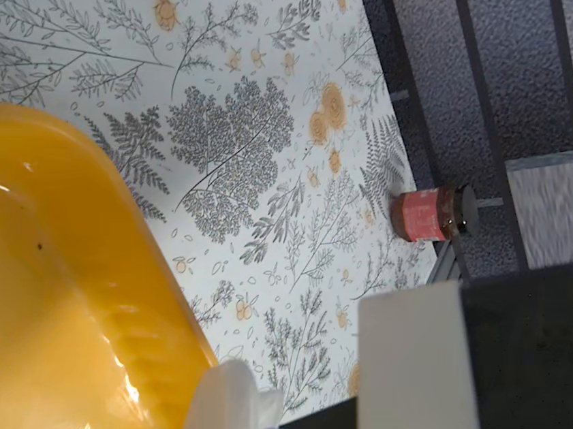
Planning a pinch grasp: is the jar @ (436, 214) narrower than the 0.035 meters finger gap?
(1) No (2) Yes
1
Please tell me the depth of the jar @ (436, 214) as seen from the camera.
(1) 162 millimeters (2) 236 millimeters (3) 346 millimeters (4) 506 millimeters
4
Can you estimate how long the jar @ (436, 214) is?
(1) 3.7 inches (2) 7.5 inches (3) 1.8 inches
1
